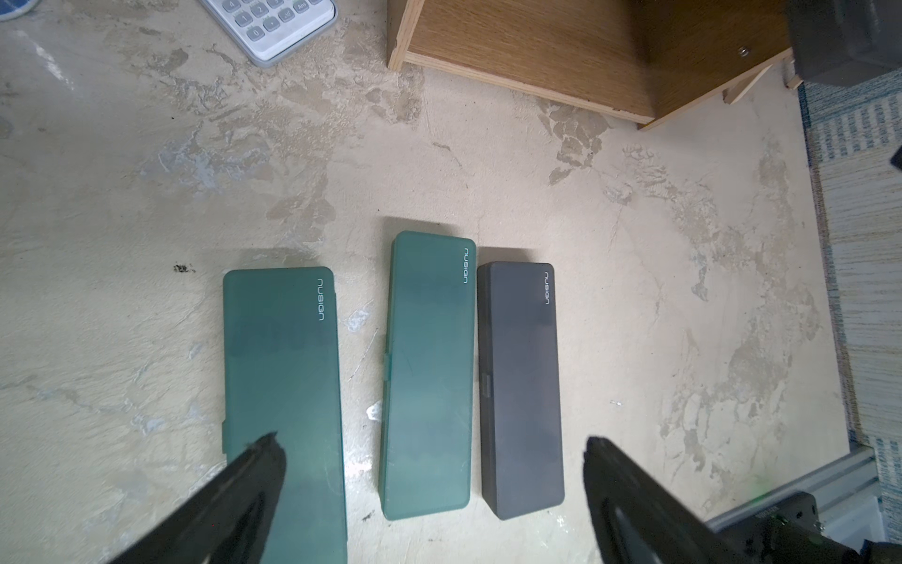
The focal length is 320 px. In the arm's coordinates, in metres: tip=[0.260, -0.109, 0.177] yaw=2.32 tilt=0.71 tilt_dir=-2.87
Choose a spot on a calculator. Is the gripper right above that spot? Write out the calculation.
Calculator: pixel (270, 26)
Where the gripper would land: (360, 374)
Gap right in the picture ≈ -0.075 m
Gap up in the picture ≈ 0.235 m
Picture right, in the arm's axes = (cos(yaw), sin(yaw)) = (cos(2.32), sin(2.32)) = (-0.681, 0.732)
Picture up, in the arm's axes = (-sin(yaw), cos(yaw)) = (-0.732, -0.681)
Move = gap right * picture right + gap up * picture up = -0.075 * (-0.681, 0.732) + 0.235 * (-0.732, -0.681) = (-0.121, -0.215) m
Target = tip + move = (0.260, -0.109) + (-0.121, -0.215) = (0.139, -0.324) m
Length of the move = sqrt((-0.121)^2 + (-0.215)^2) = 0.247 m
Lined up (within 0.02 m)? 0.247 >= 0.02, so no
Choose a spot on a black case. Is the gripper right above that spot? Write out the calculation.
Black case: pixel (515, 286)
Where the gripper would land: (360, 374)
Gap right in the picture ≈ 0.124 m
Gap up in the picture ≈ 0.065 m
Picture right, in the arm's axes = (cos(yaw), sin(yaw)) = (cos(2.32), sin(2.32)) = (-0.681, 0.732)
Picture up, in the arm's axes = (-sin(yaw), cos(yaw)) = (-0.732, -0.681)
Move = gap right * picture right + gap up * picture up = 0.124 * (-0.681, 0.732) + 0.065 * (-0.732, -0.681) = (-0.132, 0.047) m
Target = tip + move = (0.260, -0.109) + (-0.132, 0.047) = (0.128, -0.062) m
Length of the move = sqrt((-0.132)^2 + 0.047^2) = 0.140 m
Lined up (within 0.02 m)? 0.140 >= 0.02, so no
